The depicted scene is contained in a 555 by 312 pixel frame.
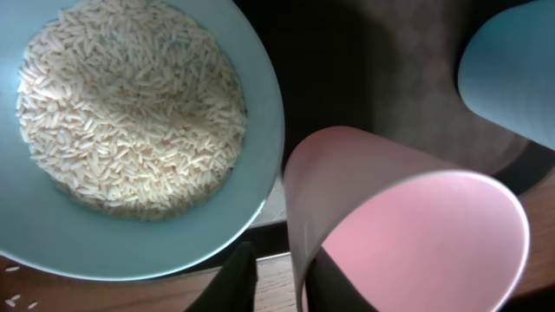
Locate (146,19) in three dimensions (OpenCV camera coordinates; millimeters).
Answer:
(-57, -58, 119)

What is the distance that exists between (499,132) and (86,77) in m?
0.23

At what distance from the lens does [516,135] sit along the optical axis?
0.17 metres

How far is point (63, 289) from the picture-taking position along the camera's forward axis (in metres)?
0.16

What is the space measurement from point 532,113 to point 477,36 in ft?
0.17

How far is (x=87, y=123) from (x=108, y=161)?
0.060 ft

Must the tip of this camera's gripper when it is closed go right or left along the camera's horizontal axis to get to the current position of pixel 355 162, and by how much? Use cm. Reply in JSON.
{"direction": "right", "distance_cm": 2.7}

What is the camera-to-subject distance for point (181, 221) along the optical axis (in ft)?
0.44

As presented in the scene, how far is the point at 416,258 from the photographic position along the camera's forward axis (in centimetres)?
11.7

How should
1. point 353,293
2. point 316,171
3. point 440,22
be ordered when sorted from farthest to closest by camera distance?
point 440,22 → point 316,171 → point 353,293

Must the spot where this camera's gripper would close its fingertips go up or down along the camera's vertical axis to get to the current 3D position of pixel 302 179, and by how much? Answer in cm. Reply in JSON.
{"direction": "up", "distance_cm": 2.4}

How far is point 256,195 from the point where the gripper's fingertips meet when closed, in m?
0.03

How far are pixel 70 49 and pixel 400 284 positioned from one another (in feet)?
0.55

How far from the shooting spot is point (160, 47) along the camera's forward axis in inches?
4.85

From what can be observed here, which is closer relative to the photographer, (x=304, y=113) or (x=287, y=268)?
(x=304, y=113)

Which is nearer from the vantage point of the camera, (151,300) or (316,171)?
(316,171)

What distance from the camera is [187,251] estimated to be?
0.12 m

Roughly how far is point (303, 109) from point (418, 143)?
7.4 centimetres

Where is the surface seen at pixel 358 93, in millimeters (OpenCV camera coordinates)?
(41, -33, 147)

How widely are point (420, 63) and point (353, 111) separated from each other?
0.04 m

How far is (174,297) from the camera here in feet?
0.59

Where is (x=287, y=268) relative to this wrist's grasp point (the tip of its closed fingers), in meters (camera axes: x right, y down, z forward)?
(0.006, 0.041, 0.091)

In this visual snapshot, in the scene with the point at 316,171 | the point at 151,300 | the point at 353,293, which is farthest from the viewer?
the point at 151,300

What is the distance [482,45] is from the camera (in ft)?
0.44

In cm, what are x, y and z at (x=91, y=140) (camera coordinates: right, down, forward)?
(-8.2, -0.7, 12.2)

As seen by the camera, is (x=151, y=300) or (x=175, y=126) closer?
(x=175, y=126)

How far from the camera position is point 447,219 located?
0.11 metres
